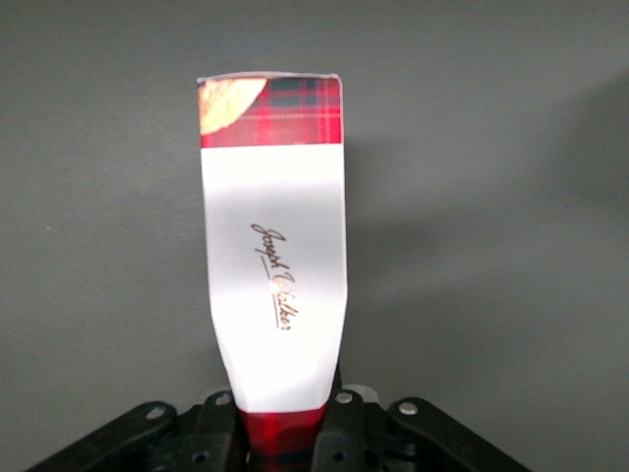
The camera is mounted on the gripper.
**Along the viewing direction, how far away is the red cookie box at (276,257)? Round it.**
9 cm.

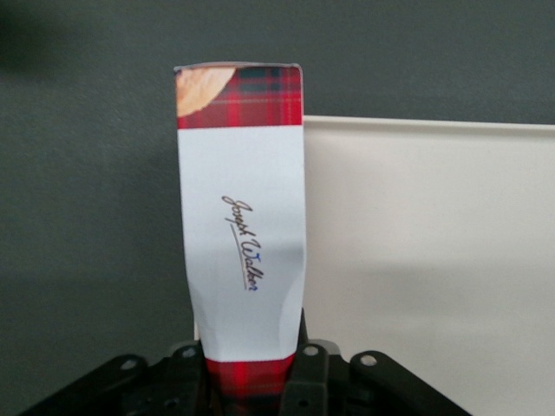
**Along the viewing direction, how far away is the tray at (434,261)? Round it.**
22 cm.

